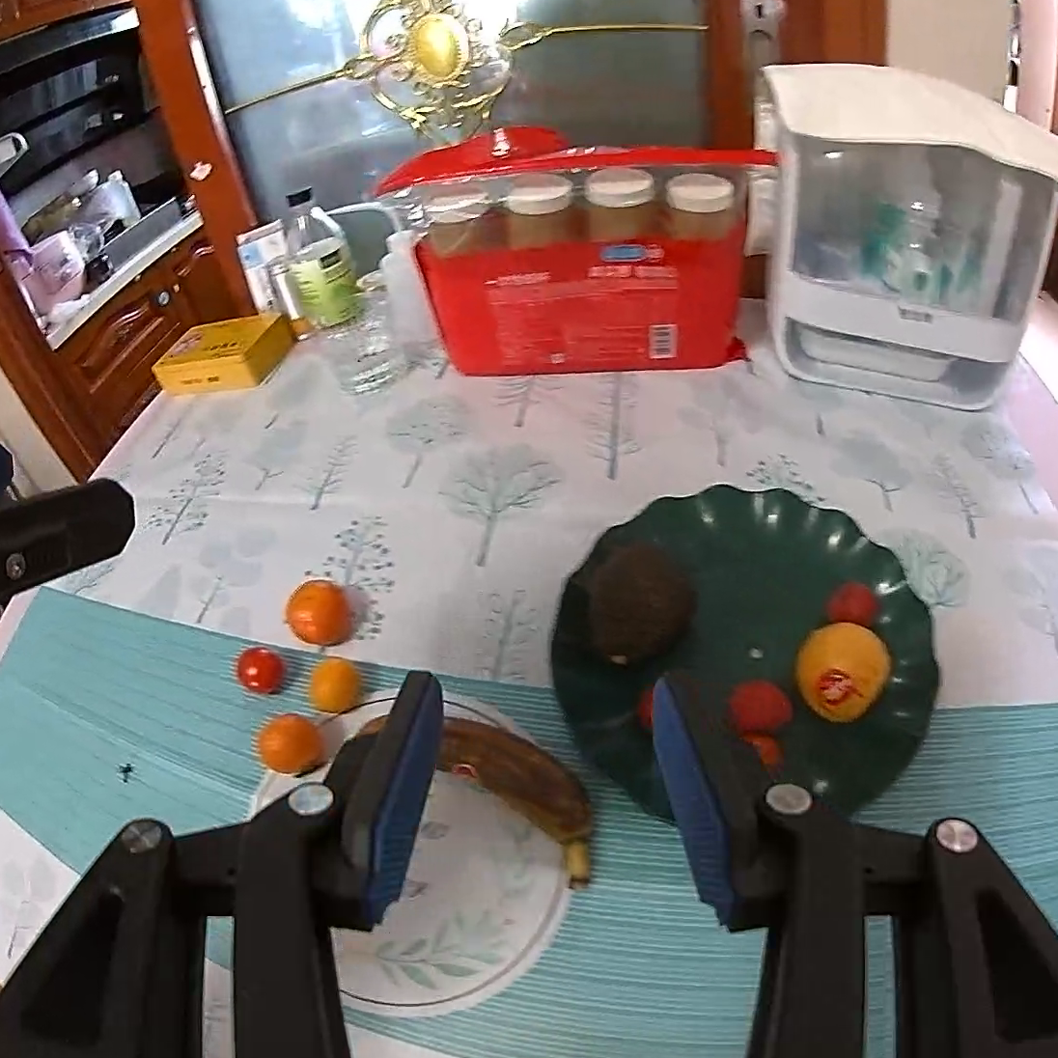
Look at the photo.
Which one is less deep in the scene, the white plastic cabinet or the white round mat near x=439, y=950? Format: JSON
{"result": "white round mat"}

Which one is less deep in the scene, the red tomato or the browned banana? Format: JSON
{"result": "browned banana"}

Which one is less deep in the scene, the sticker or the brown rough fruit? Format: JSON
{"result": "sticker"}

Which one is less deep in the scene, the dark green plate or the yellow box? Format: JSON
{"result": "dark green plate"}

